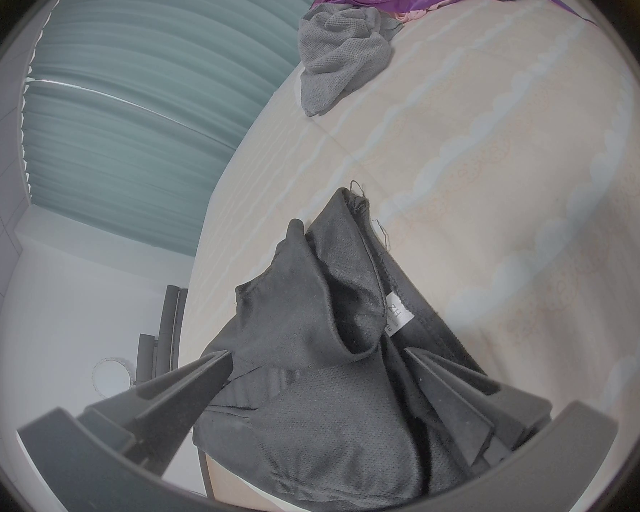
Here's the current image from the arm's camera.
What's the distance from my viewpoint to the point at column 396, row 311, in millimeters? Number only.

99

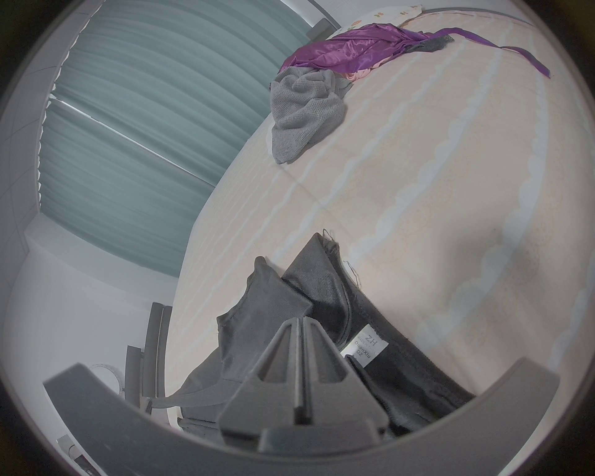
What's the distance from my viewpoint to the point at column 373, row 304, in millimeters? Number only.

101

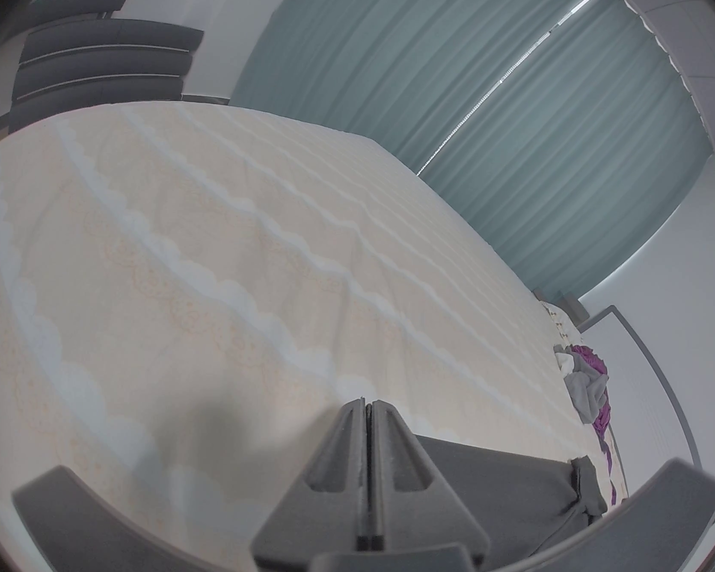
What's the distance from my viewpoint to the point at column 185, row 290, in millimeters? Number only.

96

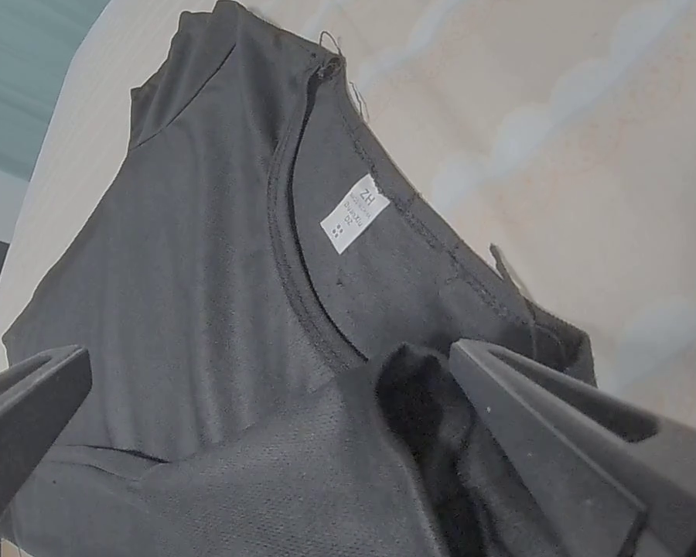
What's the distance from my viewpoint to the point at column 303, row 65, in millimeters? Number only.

204

